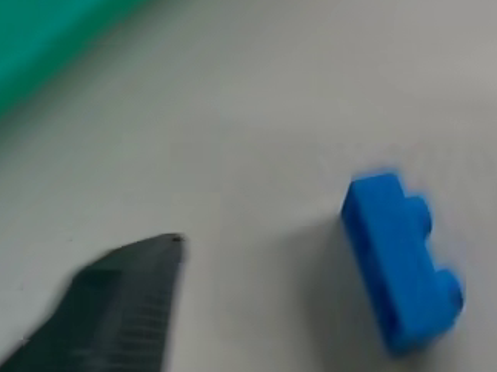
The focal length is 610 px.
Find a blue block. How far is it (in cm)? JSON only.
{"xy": [400, 260], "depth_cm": 11.3}
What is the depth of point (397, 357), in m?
0.115
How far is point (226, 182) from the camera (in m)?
0.131
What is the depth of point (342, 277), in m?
0.122
